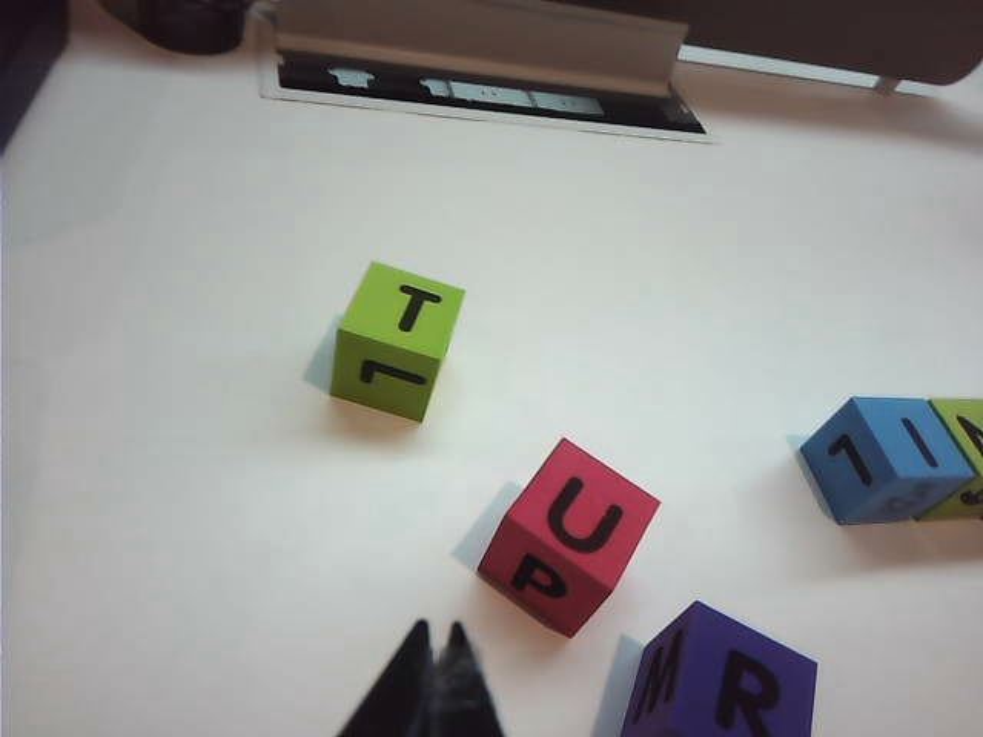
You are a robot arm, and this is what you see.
Q: From the camera's angle, does the lime green block at pixel (x=401, y=315) head right if it's pushed at the red block at pixel (x=564, y=541)?
A: Yes.
Q: To swap the places of the lime green block at pixel (x=401, y=315) and the red block at pixel (x=564, y=541), which way in the image must the red block at pixel (x=564, y=541) move, left or right?
A: Left.
Q: Using top-left origin pixel coordinates, which of the lime green block at pixel (x=401, y=315) or the red block at pixel (x=564, y=541) has the maximum vertical coordinate?
A: The red block.
